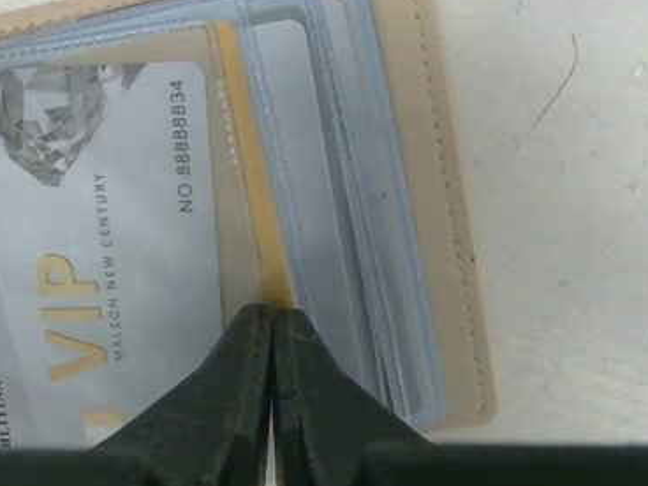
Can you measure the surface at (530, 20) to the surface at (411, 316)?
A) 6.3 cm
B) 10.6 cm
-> A) 6.3 cm
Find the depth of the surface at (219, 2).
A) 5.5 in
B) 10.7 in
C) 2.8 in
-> A) 5.5 in
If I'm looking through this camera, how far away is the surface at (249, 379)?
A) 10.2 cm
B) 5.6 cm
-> A) 10.2 cm
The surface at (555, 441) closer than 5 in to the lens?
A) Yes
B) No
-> B) No
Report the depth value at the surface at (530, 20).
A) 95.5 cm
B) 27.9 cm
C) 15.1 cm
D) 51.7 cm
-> C) 15.1 cm
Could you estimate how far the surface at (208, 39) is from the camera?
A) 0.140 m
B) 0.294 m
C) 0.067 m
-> A) 0.140 m
